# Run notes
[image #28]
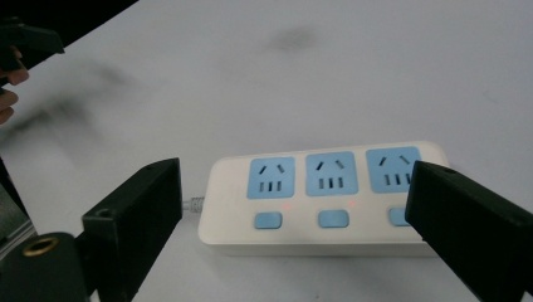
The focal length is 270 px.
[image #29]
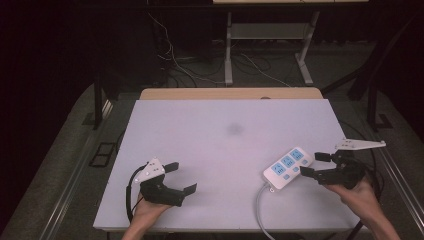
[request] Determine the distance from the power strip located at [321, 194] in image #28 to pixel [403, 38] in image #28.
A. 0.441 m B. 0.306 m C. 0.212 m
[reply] C.
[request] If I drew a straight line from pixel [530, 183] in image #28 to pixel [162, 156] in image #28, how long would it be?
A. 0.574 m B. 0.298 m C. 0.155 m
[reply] B.
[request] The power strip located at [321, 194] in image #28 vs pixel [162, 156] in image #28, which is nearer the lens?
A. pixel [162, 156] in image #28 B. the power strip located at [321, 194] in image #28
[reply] B.
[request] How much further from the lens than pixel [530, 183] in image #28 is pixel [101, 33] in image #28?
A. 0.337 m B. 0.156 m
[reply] A.
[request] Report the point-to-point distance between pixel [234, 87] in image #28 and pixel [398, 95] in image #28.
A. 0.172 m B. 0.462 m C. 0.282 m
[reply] A.
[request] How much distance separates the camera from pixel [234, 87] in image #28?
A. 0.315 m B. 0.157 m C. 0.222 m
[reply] A.
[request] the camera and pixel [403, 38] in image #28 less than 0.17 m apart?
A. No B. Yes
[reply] A.
